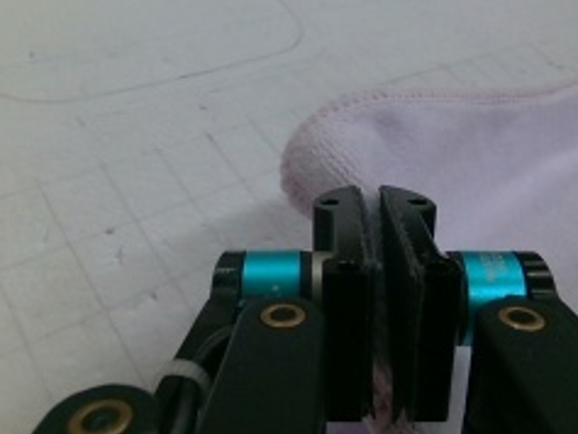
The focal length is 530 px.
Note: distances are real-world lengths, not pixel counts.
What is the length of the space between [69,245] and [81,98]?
0.205ft

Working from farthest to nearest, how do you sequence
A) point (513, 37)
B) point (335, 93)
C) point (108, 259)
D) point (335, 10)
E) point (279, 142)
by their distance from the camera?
point (513, 37) > point (335, 10) > point (335, 93) > point (279, 142) > point (108, 259)

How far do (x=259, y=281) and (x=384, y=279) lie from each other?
23 millimetres

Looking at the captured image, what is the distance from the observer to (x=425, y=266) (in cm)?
7.9

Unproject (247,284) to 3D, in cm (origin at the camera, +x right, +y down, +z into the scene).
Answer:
(-0.6, 1.1, 8.5)

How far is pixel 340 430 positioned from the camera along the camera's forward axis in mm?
130

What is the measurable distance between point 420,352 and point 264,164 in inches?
4.80

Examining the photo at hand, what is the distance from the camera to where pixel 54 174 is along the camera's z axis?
168mm

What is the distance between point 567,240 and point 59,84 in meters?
0.192

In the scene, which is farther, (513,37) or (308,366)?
(513,37)

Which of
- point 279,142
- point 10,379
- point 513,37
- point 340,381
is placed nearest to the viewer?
point 340,381

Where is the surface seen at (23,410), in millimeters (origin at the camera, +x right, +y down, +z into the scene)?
(-61, 45, 125)

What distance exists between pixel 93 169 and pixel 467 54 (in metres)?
0.203

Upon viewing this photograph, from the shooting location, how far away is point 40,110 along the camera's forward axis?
182mm

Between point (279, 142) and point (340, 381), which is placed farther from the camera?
point (279, 142)

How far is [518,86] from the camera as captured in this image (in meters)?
0.270

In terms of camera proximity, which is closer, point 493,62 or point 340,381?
point 340,381

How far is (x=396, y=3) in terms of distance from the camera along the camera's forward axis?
11.57 inches

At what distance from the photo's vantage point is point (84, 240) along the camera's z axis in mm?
156

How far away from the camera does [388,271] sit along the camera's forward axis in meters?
0.092

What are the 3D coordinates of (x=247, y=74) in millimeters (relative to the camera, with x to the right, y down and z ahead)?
(-17, -60, 221)

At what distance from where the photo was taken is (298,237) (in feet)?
0.573

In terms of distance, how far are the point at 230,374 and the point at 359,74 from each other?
0.664 ft
